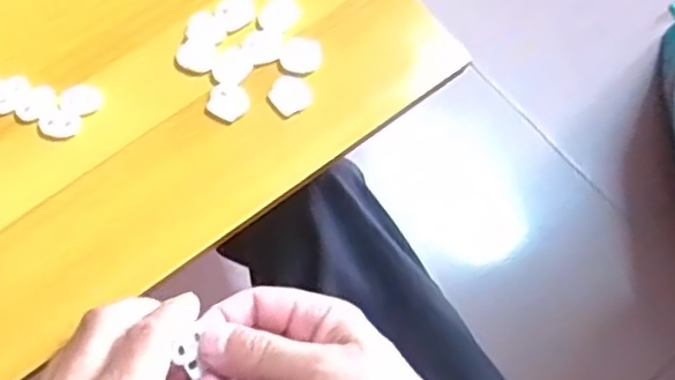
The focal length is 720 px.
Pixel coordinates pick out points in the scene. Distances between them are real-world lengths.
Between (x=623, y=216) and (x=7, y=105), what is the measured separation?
2.599ft

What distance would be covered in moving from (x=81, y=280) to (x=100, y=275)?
11mm

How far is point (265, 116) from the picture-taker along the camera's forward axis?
16.08 inches

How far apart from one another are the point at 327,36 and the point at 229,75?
0.202 feet

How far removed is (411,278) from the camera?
1.568 feet

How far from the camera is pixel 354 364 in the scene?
12.56 inches

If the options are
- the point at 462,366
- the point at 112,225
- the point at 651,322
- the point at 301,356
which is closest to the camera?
the point at 301,356

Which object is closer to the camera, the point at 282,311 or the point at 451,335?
the point at 282,311

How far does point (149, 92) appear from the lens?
40.4cm

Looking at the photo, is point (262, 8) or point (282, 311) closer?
point (282, 311)

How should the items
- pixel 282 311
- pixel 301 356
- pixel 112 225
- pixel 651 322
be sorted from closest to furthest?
pixel 301 356
pixel 282 311
pixel 112 225
pixel 651 322

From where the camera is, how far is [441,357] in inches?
18.39

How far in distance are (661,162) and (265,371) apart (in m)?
0.778

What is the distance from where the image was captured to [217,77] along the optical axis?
1.346ft

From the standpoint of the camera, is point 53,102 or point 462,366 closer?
point 53,102

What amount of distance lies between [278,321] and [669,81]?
2.488 ft

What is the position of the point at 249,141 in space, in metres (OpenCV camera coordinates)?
(-0.051, -0.028, 0.407)

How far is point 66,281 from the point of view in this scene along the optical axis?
38.3 centimetres

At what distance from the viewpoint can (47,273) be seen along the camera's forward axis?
0.380m

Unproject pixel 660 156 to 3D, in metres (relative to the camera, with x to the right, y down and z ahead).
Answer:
(0.395, -0.042, 0.954)

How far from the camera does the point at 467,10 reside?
1.140m

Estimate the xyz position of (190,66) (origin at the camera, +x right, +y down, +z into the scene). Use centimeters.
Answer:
(-8.6, -7.2, 41.1)

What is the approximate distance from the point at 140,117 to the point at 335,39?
0.399ft
